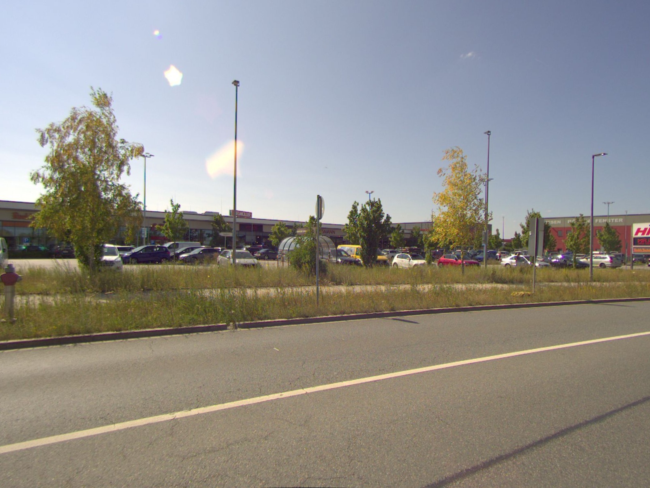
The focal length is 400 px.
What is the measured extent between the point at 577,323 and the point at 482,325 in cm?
237

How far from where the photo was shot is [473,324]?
8304 millimetres

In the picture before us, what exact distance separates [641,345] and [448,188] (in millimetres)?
15839

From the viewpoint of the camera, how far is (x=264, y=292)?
10690 mm

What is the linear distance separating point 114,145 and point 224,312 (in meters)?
8.30

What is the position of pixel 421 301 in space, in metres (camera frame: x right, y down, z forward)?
(2.53, 1.44, 10.61)

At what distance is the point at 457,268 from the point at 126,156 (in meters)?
16.0

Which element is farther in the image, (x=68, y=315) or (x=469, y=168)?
(x=469, y=168)

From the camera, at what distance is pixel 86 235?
12.5 metres

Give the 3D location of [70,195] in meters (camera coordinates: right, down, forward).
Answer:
(-8.01, -1.45, 12.26)

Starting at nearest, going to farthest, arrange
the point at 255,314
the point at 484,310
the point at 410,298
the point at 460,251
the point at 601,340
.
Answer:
the point at 601,340, the point at 255,314, the point at 484,310, the point at 410,298, the point at 460,251

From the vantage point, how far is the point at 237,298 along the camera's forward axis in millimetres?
8619

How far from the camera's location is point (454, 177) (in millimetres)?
22207

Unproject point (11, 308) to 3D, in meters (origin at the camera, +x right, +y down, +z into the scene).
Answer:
(-5.75, 1.15, 7.09)

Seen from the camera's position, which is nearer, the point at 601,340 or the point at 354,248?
the point at 601,340

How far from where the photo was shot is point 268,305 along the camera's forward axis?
9.09 metres

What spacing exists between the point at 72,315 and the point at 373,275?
12499 mm

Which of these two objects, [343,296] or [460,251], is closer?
[343,296]

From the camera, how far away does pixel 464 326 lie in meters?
8.10

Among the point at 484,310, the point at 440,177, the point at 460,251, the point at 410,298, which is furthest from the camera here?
the point at 440,177

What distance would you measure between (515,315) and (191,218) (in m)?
63.2

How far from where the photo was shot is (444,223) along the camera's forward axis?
23.6 metres

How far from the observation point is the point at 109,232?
1279cm
